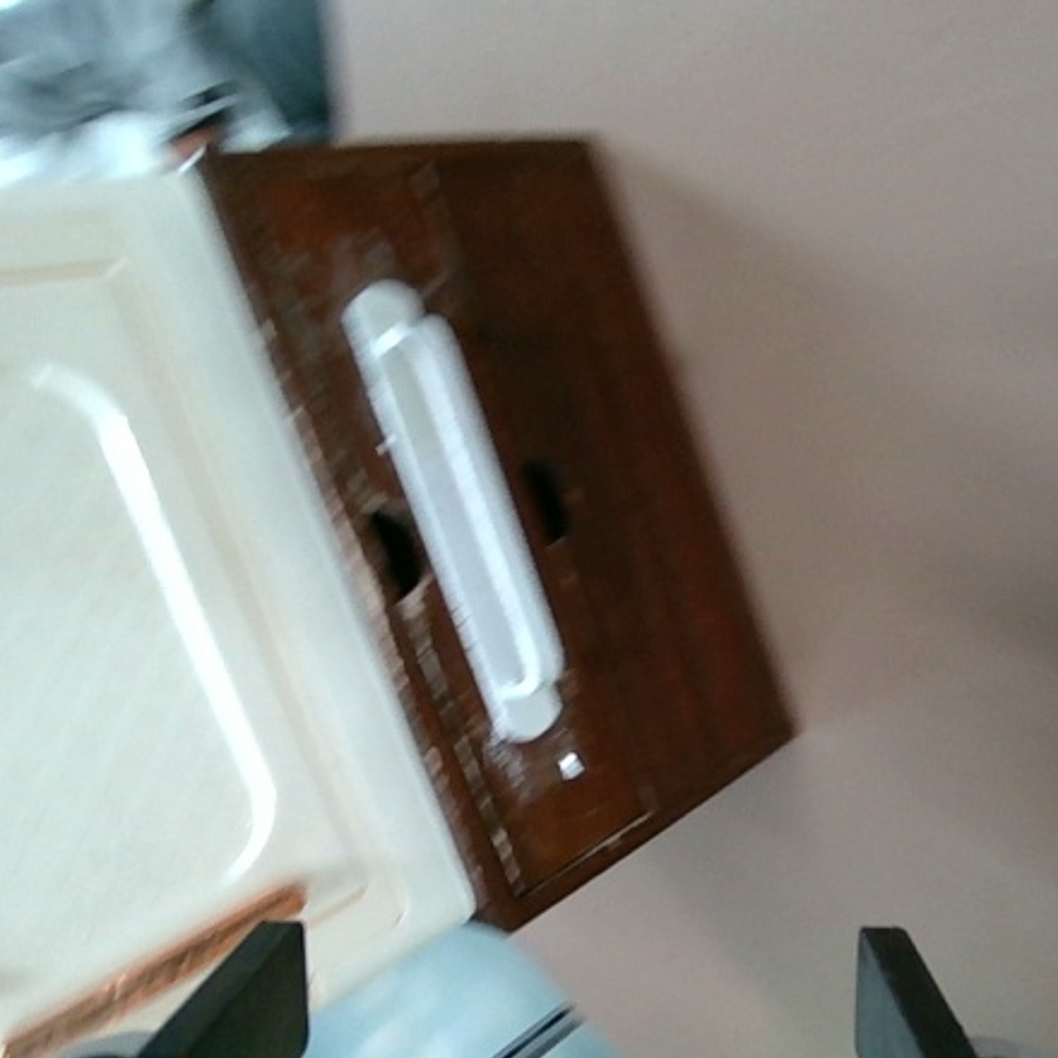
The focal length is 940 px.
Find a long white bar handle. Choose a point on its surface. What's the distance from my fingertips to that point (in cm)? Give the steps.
Where the fingertips would meet: pixel (574, 889), depth: about 16.3 cm
Long white bar handle: pixel (458, 542), depth: about 41.3 cm
Ahead = object depth - fingertip depth = 41.3 - 16.3 = 25.0 cm
Right of the fingertips: about -7.0 cm
Down from the fingertips: about -7.4 cm
Distance = sqrt(ahead^2 + right^2 + down^2) = sqrt(25.0^2 + (-7.0)^2 + (-7.4)^2) = 27.0 cm
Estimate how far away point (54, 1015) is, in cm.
31.5
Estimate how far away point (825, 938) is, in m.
0.587
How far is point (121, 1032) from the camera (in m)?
0.315
